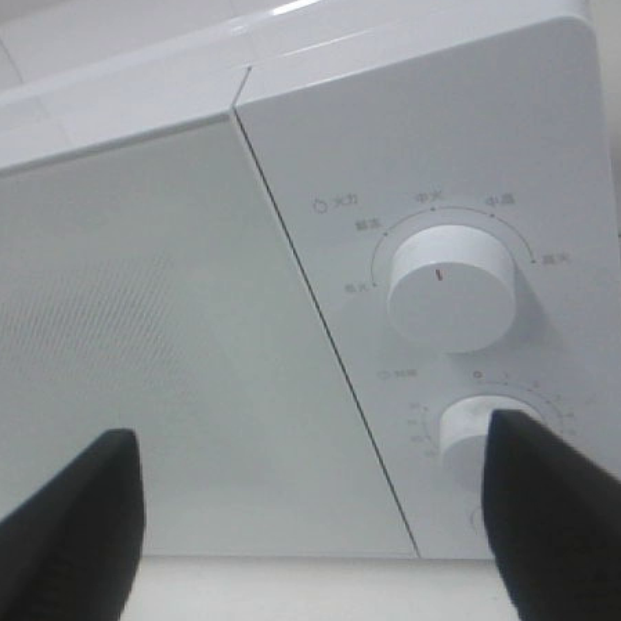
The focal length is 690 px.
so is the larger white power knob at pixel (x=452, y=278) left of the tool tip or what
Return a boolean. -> False
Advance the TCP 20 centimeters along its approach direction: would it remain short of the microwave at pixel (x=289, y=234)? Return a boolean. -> False
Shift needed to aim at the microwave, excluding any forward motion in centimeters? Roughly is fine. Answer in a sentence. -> In the wrist camera view, aligning the jaws with the microwave takes a move of 1 centimeter to the left and 2 centimeters up.
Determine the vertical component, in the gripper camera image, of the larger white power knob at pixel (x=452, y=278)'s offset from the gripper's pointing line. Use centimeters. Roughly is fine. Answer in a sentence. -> According to the wrist camera, the larger white power knob at pixel (x=452, y=278) sits relative to the claw's center line at 1 centimeter up.
